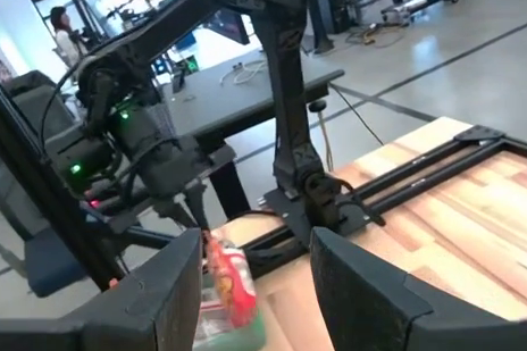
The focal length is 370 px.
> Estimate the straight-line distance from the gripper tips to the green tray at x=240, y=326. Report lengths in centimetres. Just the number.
43.8
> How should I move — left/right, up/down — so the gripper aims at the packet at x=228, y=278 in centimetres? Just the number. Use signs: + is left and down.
0.6, 24.3
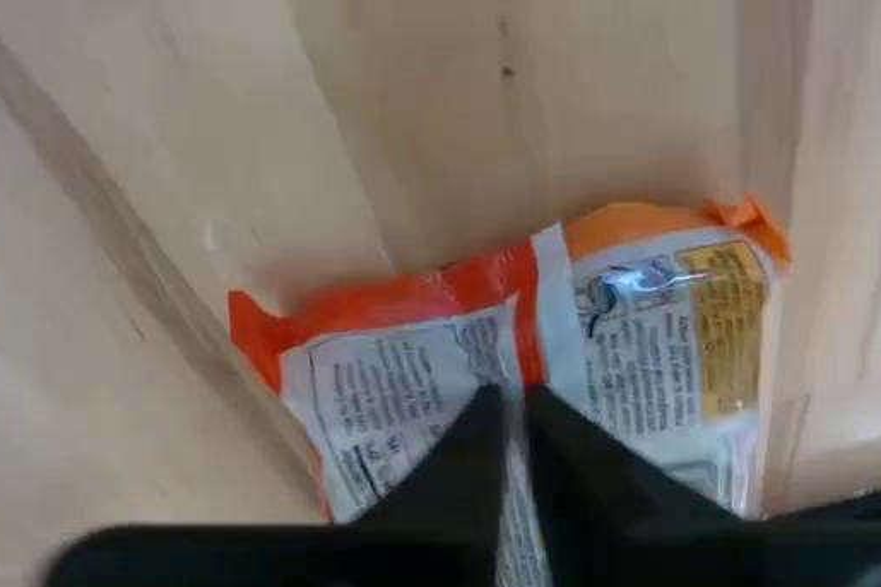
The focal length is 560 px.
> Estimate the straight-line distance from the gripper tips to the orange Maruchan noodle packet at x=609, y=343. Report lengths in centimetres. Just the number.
2.2
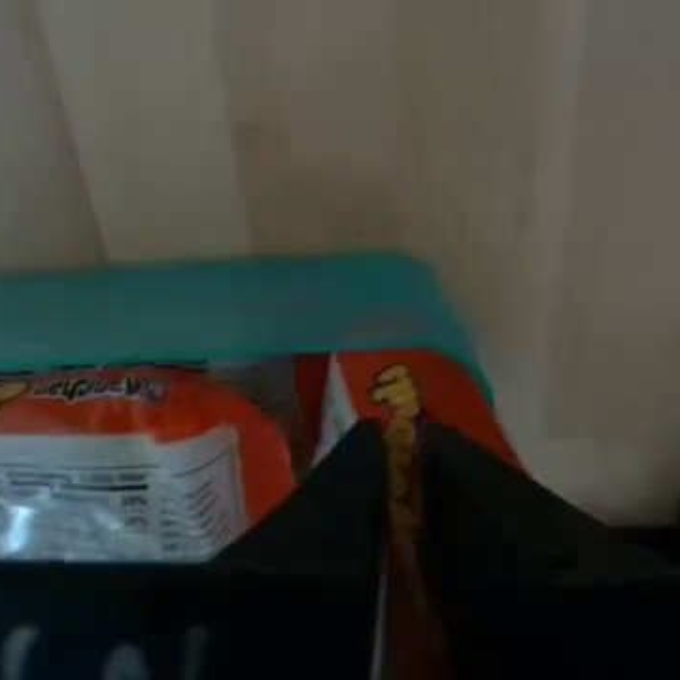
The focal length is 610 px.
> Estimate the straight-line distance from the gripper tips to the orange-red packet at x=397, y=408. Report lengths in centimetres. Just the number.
0.9
